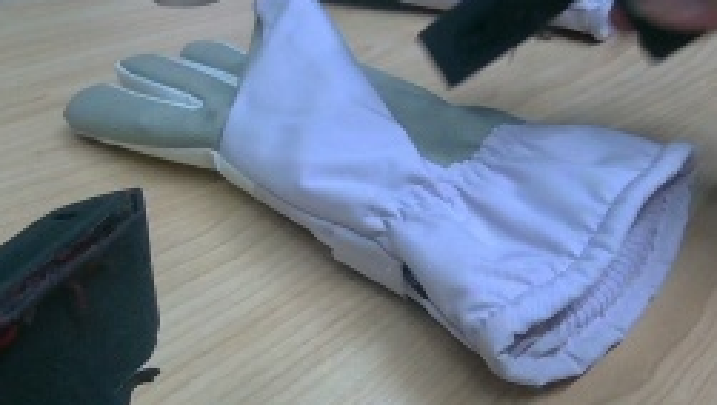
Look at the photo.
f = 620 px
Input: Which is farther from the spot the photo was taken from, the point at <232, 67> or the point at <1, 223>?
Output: It's the point at <232, 67>.
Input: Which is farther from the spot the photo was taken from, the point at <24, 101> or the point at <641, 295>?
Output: It's the point at <24, 101>.
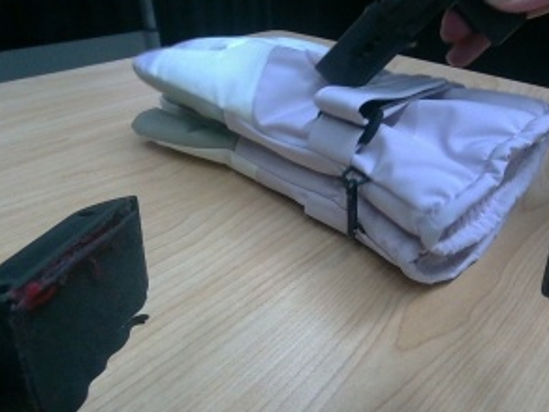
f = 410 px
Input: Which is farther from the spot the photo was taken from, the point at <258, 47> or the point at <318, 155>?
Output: It's the point at <258, 47>.
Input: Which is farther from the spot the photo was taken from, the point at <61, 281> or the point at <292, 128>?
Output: It's the point at <292, 128>.
